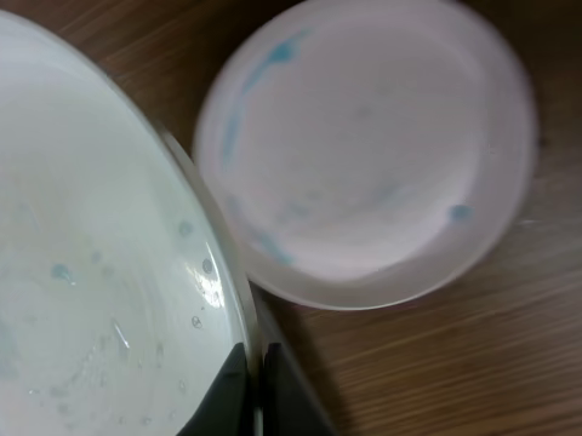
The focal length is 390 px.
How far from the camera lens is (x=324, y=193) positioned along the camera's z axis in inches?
10.00

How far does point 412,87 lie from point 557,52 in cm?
7.8

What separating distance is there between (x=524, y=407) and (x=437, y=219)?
18.9 centimetres

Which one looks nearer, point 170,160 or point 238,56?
point 170,160

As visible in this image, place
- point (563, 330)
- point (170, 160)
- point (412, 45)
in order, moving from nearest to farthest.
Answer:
point (170, 160) < point (412, 45) < point (563, 330)

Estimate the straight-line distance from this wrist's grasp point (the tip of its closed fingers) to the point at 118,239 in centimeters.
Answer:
5.4

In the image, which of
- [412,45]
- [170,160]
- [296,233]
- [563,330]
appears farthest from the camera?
[563,330]

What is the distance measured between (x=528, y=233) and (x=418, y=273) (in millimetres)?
75

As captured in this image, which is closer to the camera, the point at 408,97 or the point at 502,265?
the point at 408,97

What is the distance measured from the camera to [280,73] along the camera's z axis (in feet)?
0.75

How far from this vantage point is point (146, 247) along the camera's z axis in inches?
4.38

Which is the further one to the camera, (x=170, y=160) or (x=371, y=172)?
(x=371, y=172)

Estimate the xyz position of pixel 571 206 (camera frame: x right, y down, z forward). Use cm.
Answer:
(17.7, -0.7, 26.2)

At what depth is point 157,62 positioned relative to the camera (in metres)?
0.23

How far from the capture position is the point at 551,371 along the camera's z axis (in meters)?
0.31

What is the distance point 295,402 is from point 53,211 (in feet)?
0.30

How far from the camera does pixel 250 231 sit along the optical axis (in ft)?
0.86

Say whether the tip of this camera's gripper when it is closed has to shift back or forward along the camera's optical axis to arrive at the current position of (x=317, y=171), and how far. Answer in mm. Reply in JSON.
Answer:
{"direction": "forward", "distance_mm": 154}

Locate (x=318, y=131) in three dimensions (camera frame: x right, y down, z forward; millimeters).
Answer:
(16, -52, 240)

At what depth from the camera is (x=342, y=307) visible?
268 mm

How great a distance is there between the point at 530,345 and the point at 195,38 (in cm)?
31.6

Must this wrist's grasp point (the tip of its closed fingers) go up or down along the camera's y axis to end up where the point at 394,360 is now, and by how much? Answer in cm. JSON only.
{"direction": "down", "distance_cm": 7.6}

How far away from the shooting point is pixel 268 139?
0.24 m

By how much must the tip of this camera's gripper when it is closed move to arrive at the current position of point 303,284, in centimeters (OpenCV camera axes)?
(1.6, 1.1, 17.7)

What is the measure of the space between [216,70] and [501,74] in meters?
0.16

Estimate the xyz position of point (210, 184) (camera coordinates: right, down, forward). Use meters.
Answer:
(-0.054, -0.022, 0.257)

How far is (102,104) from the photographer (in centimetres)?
9.6
